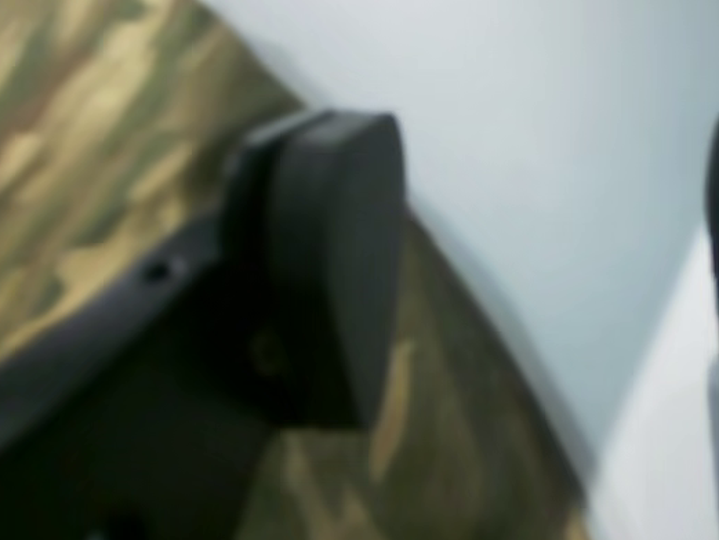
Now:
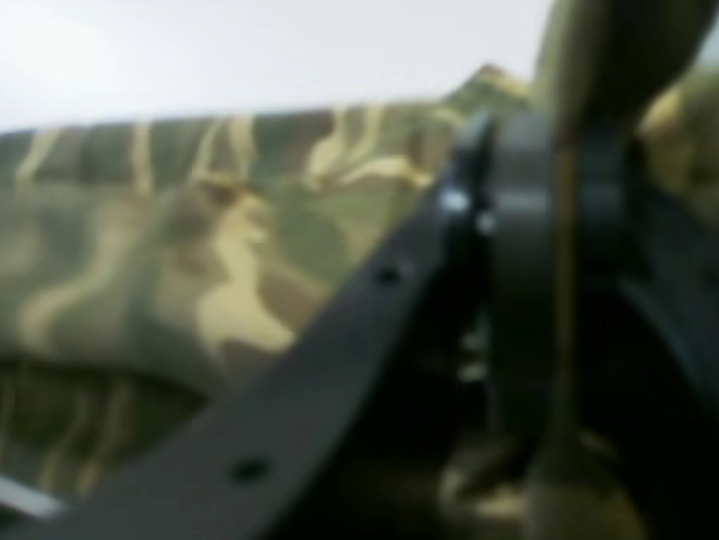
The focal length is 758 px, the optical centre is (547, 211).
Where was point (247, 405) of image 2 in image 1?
on the gripper
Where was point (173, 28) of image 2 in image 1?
out of view
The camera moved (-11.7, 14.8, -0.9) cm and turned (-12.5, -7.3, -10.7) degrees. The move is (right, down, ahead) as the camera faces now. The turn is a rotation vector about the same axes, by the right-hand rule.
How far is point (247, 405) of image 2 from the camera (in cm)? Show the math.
Same point in image 1: it moves with the camera, so can't triangulate
Depth by eye ≈ 6.7 cm
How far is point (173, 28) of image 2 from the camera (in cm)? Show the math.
Same point in image 1: out of view, so can't triangulate
Depth by eye ≈ 32.4 cm
